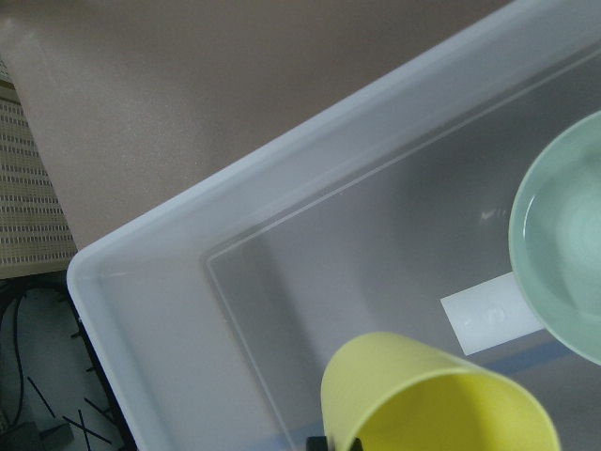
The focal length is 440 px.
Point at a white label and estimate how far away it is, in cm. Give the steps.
Location: (489, 314)
Opposite edges: (480, 284), (503, 342)
Size in pixels = √((503 - 480)² + (342 - 284)²) = 62 px
Actual size ≈ 3.4 cm
Distance = focal length × actual size / size in pixels = 440 × 3.4 / 62 = 24.1 cm
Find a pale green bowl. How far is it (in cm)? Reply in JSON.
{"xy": [556, 213], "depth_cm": 23.4}
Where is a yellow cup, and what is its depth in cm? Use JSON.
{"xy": [370, 382], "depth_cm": 17.8}
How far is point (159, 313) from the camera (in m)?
0.24
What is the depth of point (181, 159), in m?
0.29
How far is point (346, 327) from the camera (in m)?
0.27
